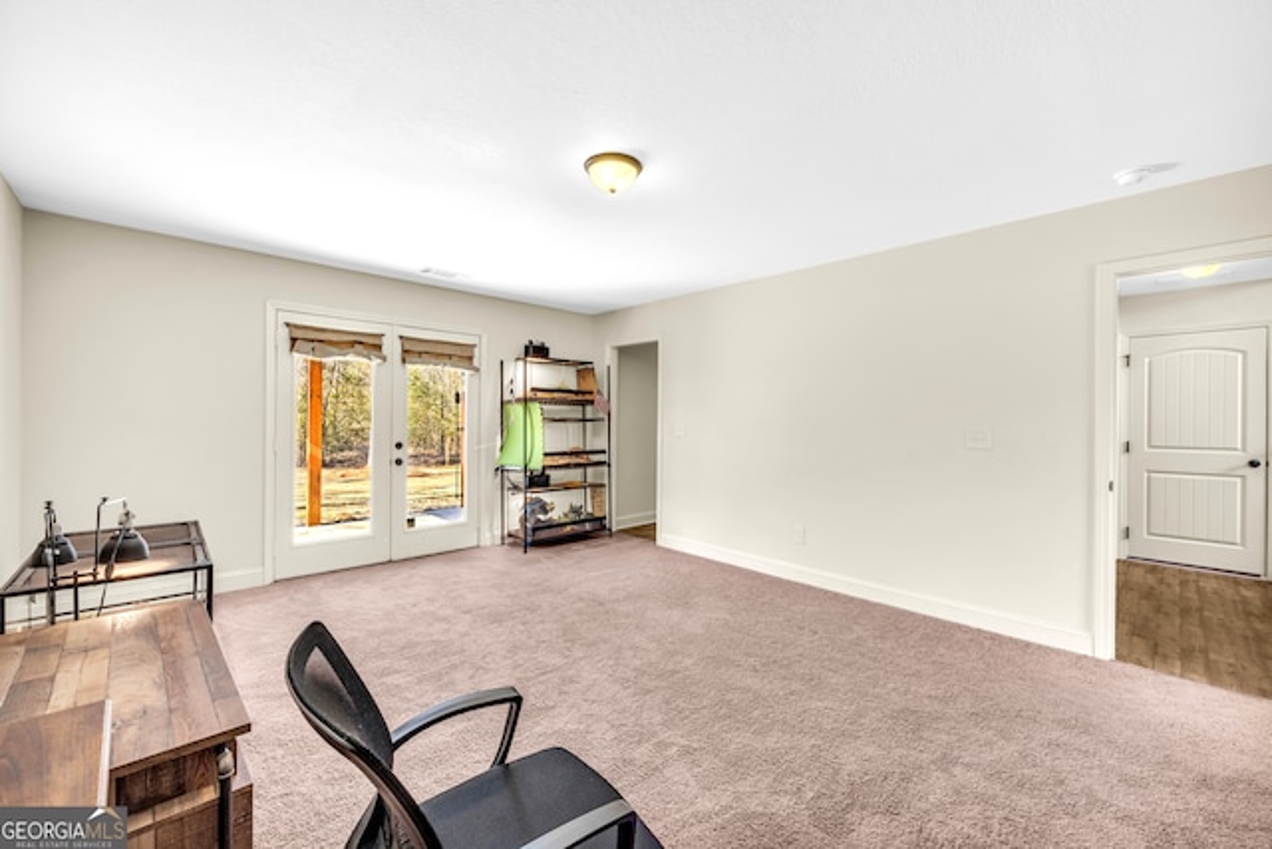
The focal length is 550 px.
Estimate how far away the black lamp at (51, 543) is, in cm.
221.1
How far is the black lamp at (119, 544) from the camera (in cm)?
230.7
